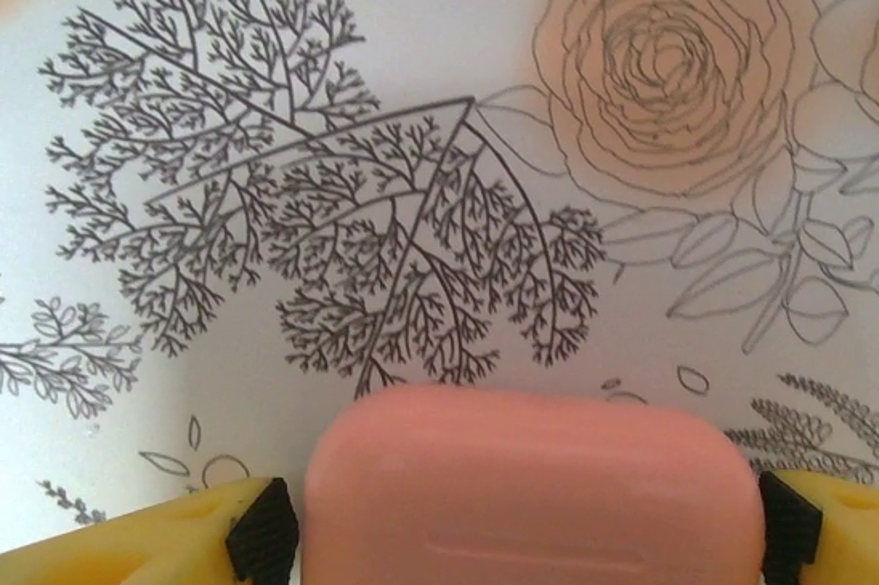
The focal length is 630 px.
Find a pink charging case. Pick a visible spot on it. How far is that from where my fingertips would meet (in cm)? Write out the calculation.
Where the fingertips would meet: at (525, 504), depth ≈ 9.3 cm
Pink charging case: at (490, 521), depth ≈ 7.6 cm
Ahead = object depth − fingertip depth = 7.6 − 9.3 = -1.7 cm
Right of the fingertips ≈ -0.5 cm
Down from the fingertips ≈ -0.4 cm
Straight-line distance = √(ahead² + right² + down²) = √((-1.7)² + (-0.5)² + (-0.4)²) = 1.8 cm
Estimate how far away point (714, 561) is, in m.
0.08
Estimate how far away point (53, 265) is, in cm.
9.2
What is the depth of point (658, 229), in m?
0.09
